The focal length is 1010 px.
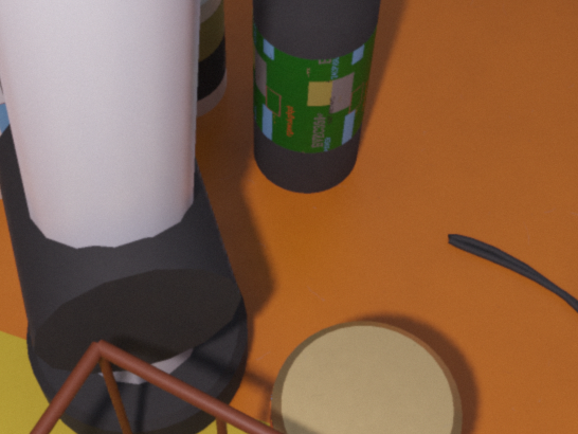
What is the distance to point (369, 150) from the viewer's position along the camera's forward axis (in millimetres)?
581

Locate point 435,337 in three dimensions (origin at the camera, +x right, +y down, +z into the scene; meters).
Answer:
(0.076, 0.062, 0.521)

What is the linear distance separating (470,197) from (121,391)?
0.740 feet

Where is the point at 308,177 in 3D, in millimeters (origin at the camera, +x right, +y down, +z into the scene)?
(11, -22, 550)

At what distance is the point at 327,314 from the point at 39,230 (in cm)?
19.7

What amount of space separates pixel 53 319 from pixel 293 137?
0.197 meters

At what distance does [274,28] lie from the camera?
1.503 feet

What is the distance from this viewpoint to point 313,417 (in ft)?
1.252

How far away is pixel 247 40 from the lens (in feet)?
2.036

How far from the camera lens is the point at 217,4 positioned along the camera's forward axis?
530 mm

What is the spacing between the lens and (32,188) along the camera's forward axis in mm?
348

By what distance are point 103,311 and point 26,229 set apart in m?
0.044

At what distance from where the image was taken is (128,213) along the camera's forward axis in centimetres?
34.3

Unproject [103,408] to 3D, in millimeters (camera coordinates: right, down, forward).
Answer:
(-85, 87, 460)

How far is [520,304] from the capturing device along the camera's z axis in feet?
1.746

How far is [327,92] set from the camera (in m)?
0.488
